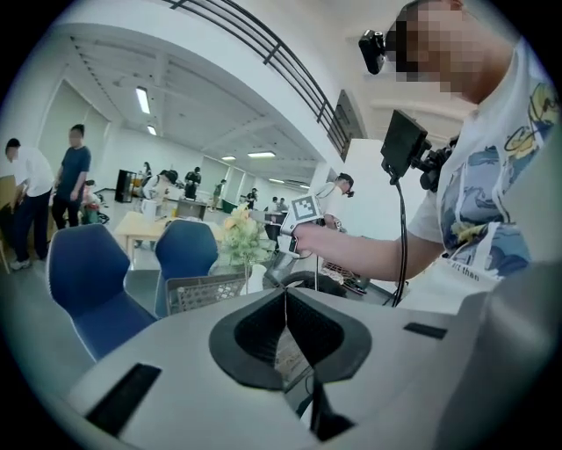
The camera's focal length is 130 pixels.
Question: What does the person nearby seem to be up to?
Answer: They seem to be using hand-held gripper equipment, perhaps to record a handling task near the flowers.

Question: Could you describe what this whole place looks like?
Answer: It is a bright, open indoor room with white walls, ceiling lights and a black railing along an upper level. Several people are standing or working around tables, with a person wearing a head-mounted device close by on the right. Blue chairs and a bunch of pale flowers sit beyond the dark gripper jaws at the front.

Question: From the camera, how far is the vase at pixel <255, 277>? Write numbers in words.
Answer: Fifty-four centimetres

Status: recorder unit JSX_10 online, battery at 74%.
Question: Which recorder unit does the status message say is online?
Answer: JSX_10

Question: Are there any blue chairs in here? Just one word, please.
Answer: Yes

